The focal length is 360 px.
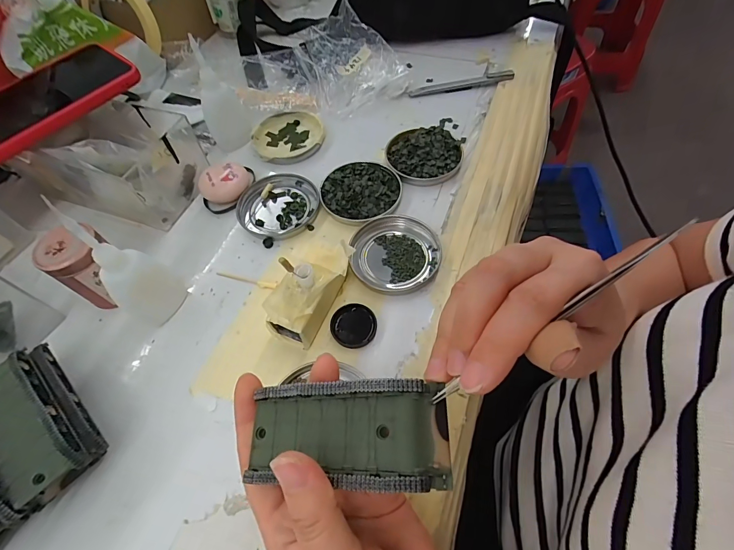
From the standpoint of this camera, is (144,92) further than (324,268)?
Yes

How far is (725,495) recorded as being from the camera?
0.504 feet

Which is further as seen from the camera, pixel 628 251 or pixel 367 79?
pixel 367 79

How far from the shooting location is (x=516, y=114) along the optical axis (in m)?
0.41

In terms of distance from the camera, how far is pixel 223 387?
0.27 m

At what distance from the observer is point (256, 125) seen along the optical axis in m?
0.42

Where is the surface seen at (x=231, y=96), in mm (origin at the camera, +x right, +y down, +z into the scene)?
(-143, -189, 386)

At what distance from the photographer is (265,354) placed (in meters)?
0.29

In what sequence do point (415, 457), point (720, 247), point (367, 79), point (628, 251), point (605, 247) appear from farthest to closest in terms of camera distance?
1. point (605, 247)
2. point (367, 79)
3. point (628, 251)
4. point (720, 247)
5. point (415, 457)

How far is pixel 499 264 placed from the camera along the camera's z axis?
156mm

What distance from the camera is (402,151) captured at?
0.39 metres

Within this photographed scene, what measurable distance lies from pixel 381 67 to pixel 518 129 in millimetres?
178

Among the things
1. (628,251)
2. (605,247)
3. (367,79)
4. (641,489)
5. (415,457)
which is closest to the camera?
(415,457)

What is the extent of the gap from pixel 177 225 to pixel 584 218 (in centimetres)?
106.1

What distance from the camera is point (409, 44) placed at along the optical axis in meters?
0.51

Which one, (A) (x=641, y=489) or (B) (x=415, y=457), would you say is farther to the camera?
(A) (x=641, y=489)

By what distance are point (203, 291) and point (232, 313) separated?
0.04 meters

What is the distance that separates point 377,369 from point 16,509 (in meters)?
0.22

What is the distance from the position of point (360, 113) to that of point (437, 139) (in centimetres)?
10.8

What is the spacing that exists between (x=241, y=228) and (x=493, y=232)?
0.772 feet

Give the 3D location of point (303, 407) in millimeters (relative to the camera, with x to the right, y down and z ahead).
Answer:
(-31, 65, 177)

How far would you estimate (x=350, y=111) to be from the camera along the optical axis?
0.43m

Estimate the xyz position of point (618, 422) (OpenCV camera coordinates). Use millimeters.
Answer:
(150, 88, 217)
